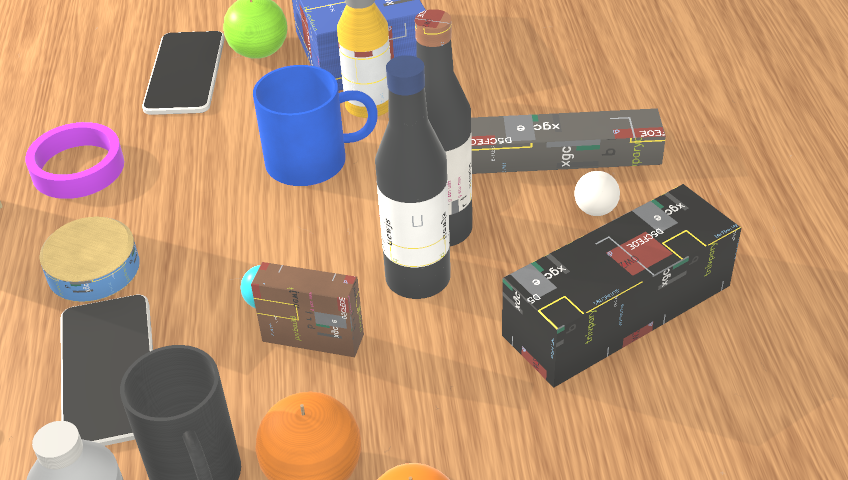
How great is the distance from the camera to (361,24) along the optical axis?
1165 mm

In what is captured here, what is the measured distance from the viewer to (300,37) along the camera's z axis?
1338mm

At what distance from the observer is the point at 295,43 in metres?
1.346

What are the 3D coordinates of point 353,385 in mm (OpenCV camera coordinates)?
(-59, 122, 970)

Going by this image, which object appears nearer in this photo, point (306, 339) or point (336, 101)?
point (306, 339)

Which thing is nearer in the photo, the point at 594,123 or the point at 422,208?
the point at 422,208

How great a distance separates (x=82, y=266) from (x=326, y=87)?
30.0 centimetres

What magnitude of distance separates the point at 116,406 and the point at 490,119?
463mm

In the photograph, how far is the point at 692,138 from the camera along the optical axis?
1190mm

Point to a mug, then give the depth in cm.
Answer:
[307,134], 111.7 cm

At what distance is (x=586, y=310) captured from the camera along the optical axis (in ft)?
3.027

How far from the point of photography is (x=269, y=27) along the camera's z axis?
4.215ft

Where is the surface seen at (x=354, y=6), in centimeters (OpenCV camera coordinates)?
(-6.9, -23.3, 115.6)

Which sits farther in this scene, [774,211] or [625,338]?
[774,211]

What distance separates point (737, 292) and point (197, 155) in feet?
1.832

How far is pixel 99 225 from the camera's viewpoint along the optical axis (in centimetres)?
107.6

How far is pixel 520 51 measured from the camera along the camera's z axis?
4.318 feet

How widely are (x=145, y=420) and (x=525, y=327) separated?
31.8cm
